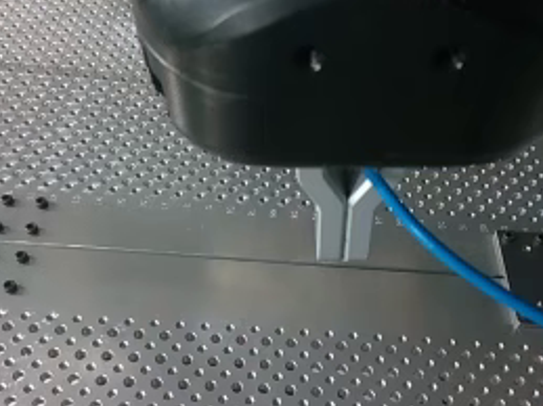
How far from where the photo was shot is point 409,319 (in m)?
0.524

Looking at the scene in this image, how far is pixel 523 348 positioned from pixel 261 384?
21.7 cm

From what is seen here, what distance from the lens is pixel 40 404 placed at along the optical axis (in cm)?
46.6

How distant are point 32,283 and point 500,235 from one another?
1.351 feet

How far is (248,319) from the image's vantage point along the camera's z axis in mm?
516

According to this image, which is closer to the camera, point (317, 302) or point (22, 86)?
point (317, 302)

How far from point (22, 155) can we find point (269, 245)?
256 mm

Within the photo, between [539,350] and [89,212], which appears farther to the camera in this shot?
[89,212]

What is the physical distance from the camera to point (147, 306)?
51.9 cm

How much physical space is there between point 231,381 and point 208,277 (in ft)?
0.320

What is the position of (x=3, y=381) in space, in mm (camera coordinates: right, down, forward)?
(-195, 131, 472)

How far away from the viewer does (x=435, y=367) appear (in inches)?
19.52

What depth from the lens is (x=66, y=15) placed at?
0.776m

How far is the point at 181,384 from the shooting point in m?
0.481

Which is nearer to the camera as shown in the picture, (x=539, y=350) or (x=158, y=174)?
(x=539, y=350)

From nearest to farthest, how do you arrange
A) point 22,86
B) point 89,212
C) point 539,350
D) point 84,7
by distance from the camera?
1. point 539,350
2. point 89,212
3. point 22,86
4. point 84,7

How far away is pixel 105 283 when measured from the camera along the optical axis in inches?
20.95

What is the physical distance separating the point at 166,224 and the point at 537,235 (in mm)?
342

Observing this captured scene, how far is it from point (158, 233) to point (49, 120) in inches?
7.36

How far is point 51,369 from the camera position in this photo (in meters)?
0.479

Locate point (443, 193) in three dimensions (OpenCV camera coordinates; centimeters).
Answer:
(16.9, -0.9, 62.1)

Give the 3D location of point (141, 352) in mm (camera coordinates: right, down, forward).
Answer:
(-100, 115, 492)

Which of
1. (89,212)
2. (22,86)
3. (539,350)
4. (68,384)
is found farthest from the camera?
(22,86)
